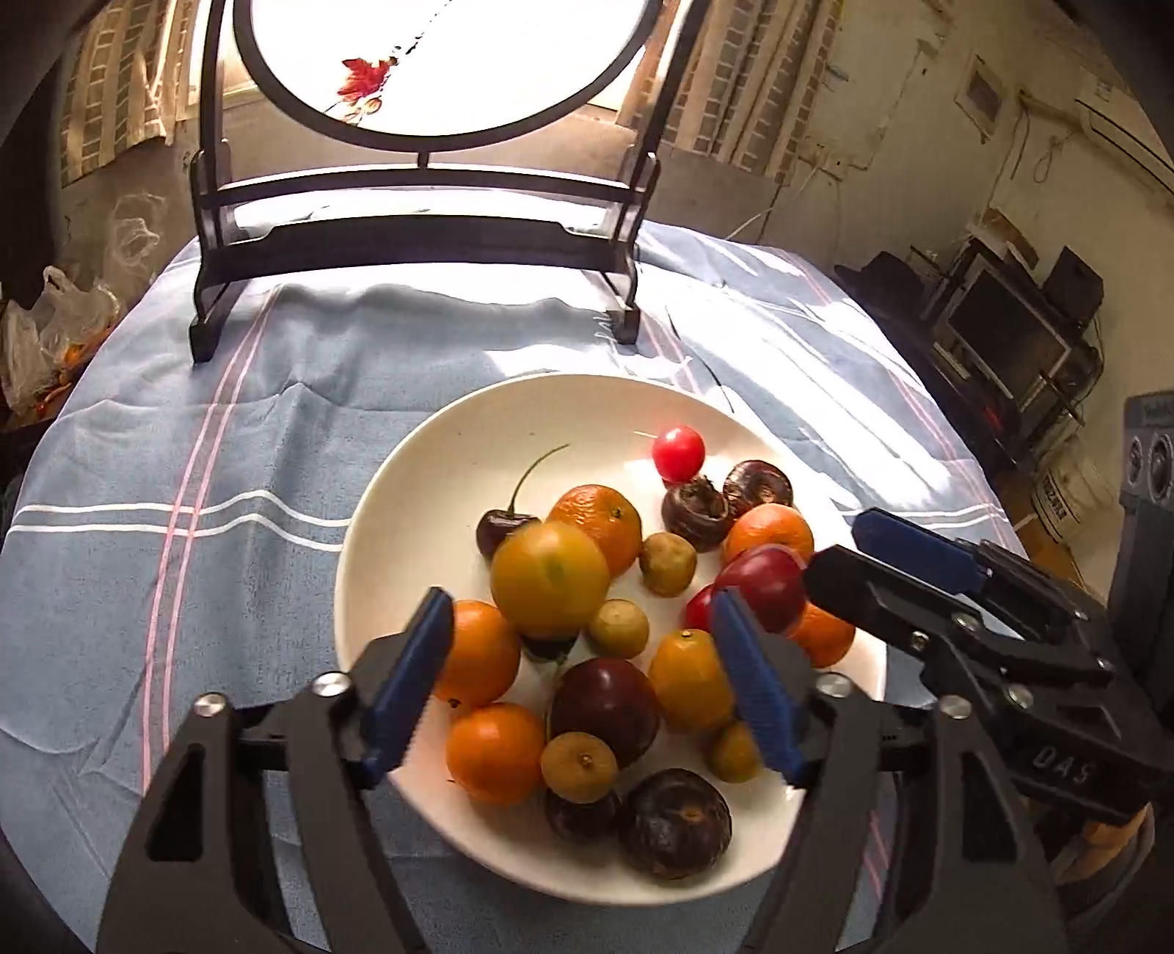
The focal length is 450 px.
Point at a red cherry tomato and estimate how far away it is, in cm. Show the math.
Location: (679, 452)
Opposite edges: (656, 466), (703, 442)
Size in pixels = √((703 − 656)² + (466 − 442)²) = 53 px
Physical size ≈ 2.9 cm
Distance = focal length × physical size ÷ size in pixels = 450 × 2.9 ÷ 53 = 24.6 cm
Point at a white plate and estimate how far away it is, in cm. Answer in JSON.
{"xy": [409, 538], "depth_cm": 18.1}
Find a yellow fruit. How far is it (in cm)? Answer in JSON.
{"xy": [687, 674], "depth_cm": 15.3}
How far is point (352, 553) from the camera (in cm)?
15.4
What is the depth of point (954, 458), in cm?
38.3
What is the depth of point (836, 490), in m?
0.30
